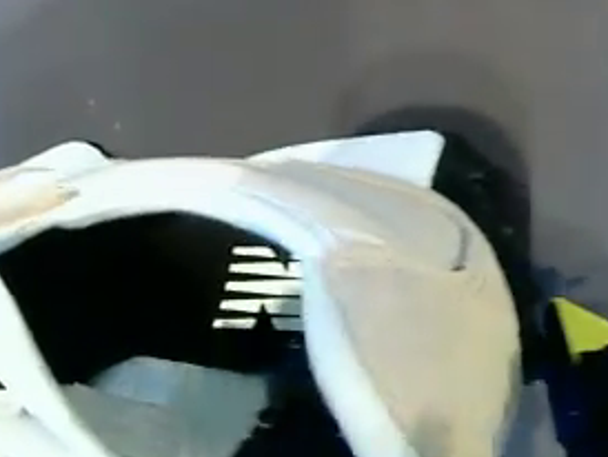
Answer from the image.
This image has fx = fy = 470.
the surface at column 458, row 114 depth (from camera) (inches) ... 5.9
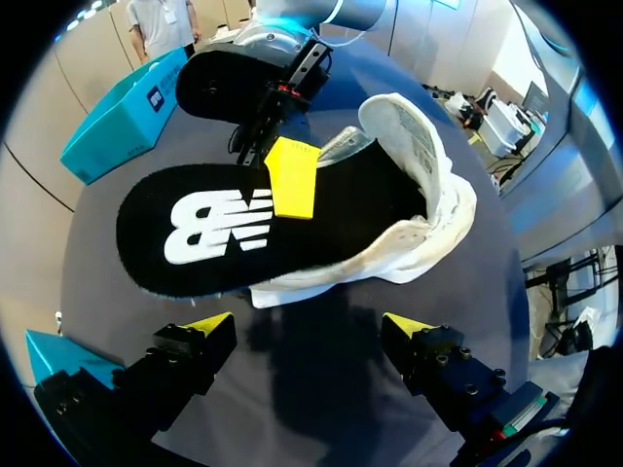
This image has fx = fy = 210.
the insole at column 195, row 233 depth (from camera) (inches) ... 2.7
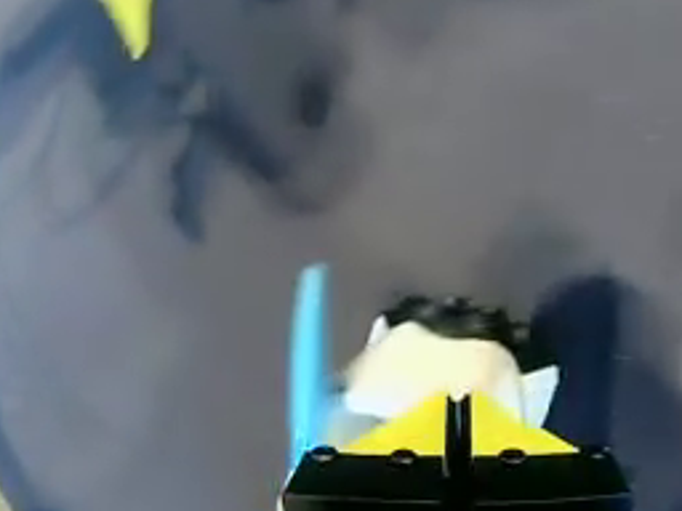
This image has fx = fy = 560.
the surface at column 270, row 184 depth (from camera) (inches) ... 12.7
